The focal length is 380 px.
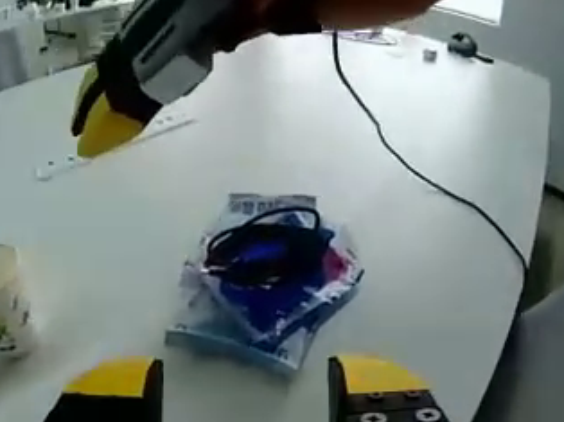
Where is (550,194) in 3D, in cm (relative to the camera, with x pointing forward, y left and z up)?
(211.0, -184.6, 8.6)

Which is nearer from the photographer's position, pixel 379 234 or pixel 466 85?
pixel 379 234

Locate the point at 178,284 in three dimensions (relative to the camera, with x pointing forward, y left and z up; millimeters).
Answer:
(338, 95, -69)

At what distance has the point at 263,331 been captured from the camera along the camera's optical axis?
28.5cm

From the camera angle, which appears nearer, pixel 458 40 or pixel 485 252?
pixel 485 252

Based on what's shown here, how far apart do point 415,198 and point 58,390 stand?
1.501 feet

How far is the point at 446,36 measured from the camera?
83.92 inches

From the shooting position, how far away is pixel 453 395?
0.255 m

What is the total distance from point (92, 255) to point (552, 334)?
18.07 inches

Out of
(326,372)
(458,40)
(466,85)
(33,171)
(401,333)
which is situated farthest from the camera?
(458,40)

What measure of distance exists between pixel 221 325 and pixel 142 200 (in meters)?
0.223

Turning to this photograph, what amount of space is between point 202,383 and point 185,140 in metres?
0.414

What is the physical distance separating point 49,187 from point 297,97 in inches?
20.41

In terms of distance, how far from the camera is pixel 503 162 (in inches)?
23.62

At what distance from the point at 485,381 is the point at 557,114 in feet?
7.756

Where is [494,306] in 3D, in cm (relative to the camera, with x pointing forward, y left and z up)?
(33.3, -21.8, -9.8)

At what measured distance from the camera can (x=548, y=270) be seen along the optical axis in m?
1.526

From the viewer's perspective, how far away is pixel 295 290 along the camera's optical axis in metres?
0.322

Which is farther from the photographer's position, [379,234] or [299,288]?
[379,234]

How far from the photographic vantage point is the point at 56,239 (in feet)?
1.213

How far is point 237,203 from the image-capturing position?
1.399ft

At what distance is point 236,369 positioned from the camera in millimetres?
272

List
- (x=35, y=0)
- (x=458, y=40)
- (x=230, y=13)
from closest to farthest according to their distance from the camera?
1. (x=230, y=13)
2. (x=458, y=40)
3. (x=35, y=0)
